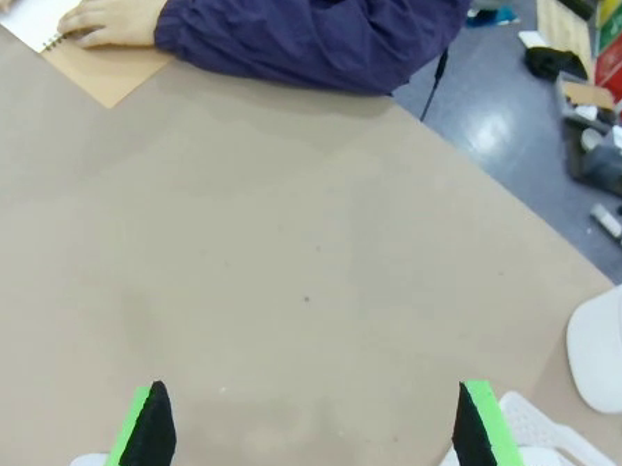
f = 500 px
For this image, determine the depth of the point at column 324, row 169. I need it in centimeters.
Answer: Somewhere near 52.7 centimeters.
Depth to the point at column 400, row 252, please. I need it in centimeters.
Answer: The depth is 50.2 centimeters.
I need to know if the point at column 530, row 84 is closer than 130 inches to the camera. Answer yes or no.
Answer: yes
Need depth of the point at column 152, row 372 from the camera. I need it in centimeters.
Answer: Roughly 42.1 centimeters.
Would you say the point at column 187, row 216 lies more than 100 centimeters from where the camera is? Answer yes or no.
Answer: no
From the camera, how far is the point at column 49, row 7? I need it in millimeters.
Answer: It's about 562 millimeters away.
